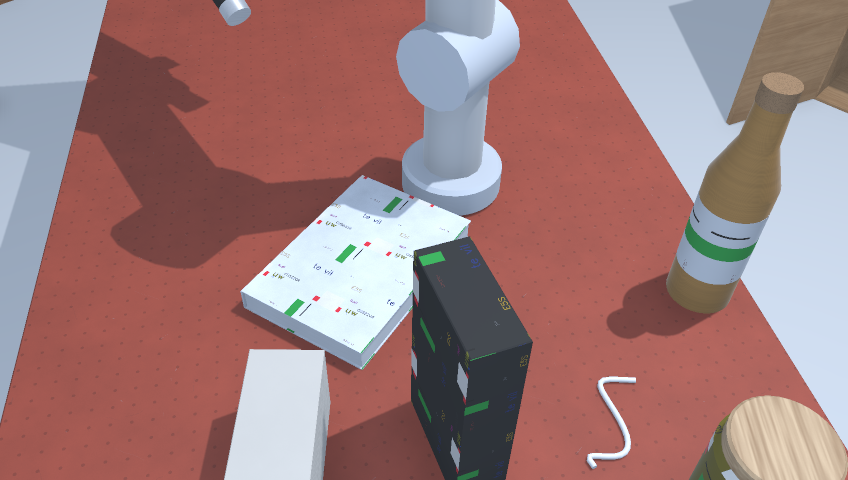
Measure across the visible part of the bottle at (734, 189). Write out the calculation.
Actual span ≈ 5.8 cm
Edge pixels: (704, 176), (772, 207)
Apparent span = √((772 − 704)² + (207 − 176)²) = 75 px
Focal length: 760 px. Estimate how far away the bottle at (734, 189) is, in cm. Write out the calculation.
Depth = focal length × actual span ÷ apparent span = 760 × 5.8 ÷ 75 = 58.8 cm
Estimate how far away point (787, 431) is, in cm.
48.1
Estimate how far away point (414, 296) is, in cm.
53.8
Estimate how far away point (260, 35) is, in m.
1.047
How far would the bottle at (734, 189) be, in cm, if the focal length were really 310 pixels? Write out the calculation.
Depth = focal length × actual span ÷ apparent span = 310 × 5.8 ÷ 75 = 24.0 cm
